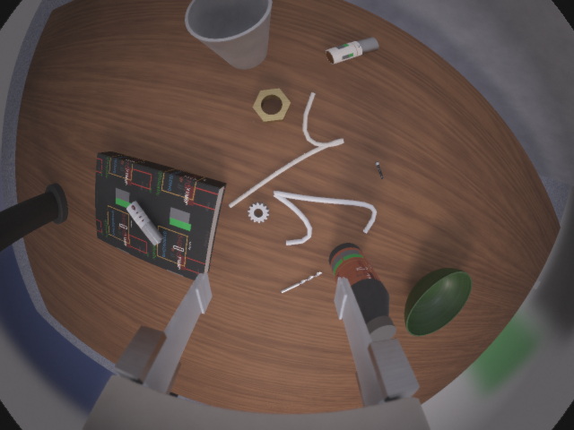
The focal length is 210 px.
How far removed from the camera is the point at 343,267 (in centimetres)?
25.2

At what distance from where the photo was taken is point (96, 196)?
238mm

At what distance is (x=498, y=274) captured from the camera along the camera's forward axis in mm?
344

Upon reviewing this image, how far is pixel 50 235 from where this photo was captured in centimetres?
29.8

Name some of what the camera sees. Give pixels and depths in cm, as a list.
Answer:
- nut (268,96): 22.3 cm
- bolt (378,168): 26.1 cm
- gear (255,215): 27.8 cm
- bottle (364,289): 20.0 cm
- battery (144,223): 23.6 cm

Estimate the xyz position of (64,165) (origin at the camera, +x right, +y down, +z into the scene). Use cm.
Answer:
(-44.8, -10.0, 24.8)

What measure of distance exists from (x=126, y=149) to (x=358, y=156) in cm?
34.0

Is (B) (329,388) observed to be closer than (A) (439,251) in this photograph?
No

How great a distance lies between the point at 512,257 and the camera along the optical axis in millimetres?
330

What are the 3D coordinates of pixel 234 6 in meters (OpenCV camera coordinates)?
(-0.055, -0.220, 0.142)

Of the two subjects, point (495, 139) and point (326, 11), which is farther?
point (495, 139)

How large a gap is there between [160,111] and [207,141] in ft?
0.292

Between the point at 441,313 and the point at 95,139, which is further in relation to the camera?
the point at 441,313

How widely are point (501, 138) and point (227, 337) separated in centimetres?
67.9

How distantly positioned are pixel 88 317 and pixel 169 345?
26.03 inches

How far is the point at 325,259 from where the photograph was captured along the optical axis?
309mm

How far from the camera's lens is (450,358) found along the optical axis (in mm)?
461

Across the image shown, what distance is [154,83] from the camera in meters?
0.221
